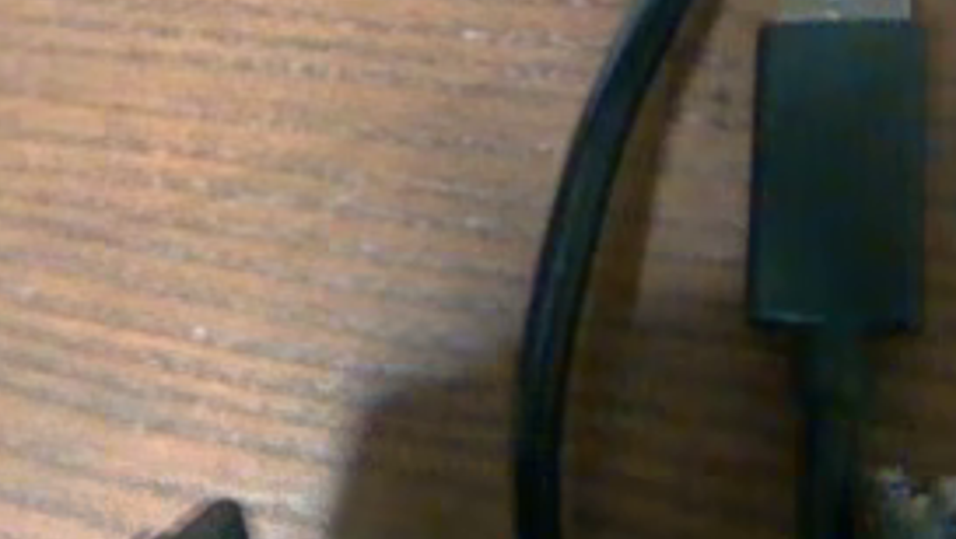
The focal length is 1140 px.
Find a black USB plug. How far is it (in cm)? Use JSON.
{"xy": [838, 197], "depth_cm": 9.9}
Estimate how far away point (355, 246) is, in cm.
11.5
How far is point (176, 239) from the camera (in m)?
0.120
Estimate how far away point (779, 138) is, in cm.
10.1
